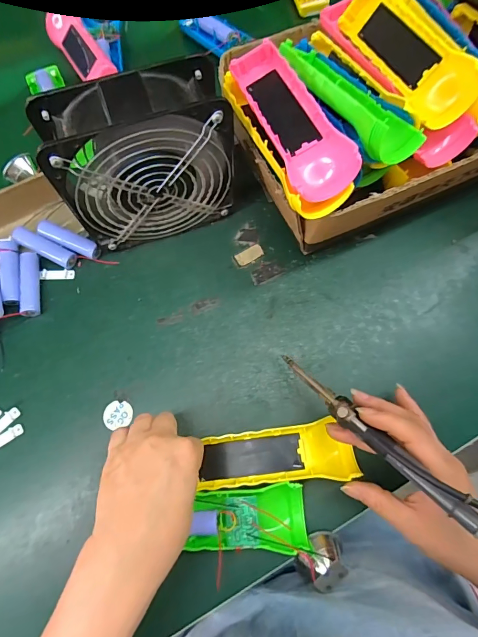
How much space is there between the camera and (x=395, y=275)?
1.276 feet

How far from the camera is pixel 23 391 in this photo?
0.36 m

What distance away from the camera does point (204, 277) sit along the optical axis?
0.39 meters

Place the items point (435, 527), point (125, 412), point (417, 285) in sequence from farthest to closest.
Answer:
1. point (417, 285)
2. point (125, 412)
3. point (435, 527)

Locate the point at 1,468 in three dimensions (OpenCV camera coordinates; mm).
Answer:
(-216, 136, 335)

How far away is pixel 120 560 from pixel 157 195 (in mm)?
276

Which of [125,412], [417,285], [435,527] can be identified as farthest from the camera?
[417,285]

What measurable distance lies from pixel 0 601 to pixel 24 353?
21.3 cm

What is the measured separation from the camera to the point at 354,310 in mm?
373

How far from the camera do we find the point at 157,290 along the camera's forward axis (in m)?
0.38

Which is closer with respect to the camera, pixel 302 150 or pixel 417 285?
pixel 302 150

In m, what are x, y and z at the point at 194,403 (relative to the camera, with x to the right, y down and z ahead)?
(-0.043, 0.081, 0.351)

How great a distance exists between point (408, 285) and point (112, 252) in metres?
0.31

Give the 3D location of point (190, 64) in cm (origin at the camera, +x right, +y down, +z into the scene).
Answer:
(-3.8, -19.9, 28.7)

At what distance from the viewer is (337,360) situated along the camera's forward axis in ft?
1.17

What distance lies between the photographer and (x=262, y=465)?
32.1 cm

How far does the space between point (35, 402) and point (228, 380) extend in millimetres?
187

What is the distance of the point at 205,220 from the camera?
0.40 metres

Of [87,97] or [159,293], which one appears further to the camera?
[159,293]

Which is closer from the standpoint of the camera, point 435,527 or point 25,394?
point 435,527

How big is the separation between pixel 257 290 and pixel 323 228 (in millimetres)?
92

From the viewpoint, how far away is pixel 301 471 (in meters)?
0.31

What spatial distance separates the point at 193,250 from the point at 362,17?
272 millimetres
